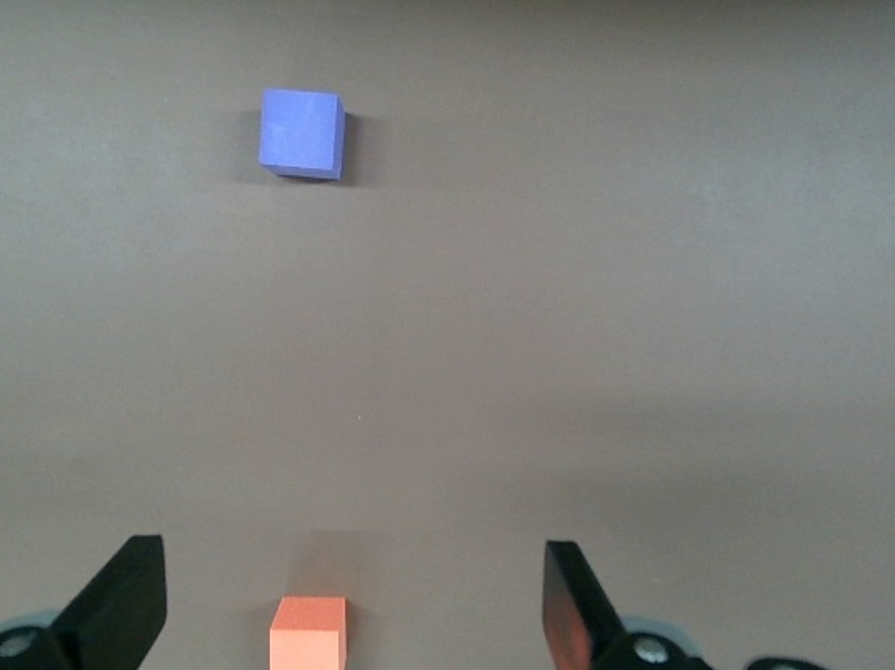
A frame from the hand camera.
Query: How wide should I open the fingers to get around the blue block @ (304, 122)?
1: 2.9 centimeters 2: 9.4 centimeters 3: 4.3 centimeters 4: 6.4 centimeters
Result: 4: 6.4 centimeters
